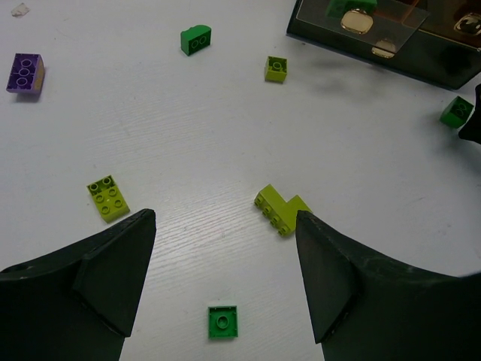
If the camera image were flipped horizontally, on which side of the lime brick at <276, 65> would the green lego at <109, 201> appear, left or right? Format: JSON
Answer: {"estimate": "right"}
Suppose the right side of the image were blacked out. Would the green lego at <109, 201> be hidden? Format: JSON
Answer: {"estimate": "no"}
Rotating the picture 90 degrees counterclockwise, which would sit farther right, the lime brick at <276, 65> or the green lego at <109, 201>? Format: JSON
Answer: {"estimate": "the green lego"}
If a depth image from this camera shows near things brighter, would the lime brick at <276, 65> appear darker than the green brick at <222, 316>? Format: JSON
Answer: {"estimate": "yes"}
